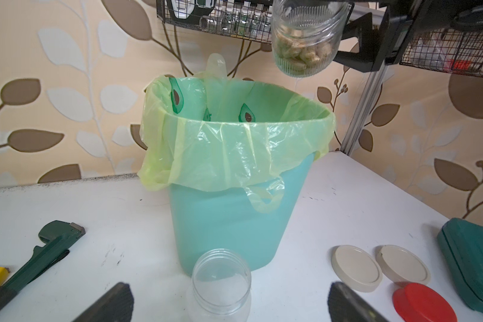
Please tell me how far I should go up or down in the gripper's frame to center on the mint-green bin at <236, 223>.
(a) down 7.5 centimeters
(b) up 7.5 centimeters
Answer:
a
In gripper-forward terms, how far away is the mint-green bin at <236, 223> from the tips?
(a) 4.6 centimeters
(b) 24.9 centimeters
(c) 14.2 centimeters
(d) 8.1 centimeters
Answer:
c
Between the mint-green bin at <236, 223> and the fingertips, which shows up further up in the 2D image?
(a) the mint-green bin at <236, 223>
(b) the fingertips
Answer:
a
